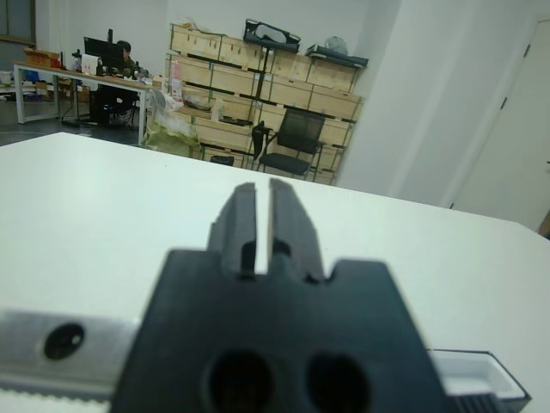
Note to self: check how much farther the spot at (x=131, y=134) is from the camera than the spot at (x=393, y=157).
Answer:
1.02 m
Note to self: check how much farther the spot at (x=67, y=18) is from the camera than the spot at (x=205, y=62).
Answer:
0.56 m
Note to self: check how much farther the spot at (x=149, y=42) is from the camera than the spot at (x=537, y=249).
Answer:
2.90 m
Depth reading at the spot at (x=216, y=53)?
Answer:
2.86 m
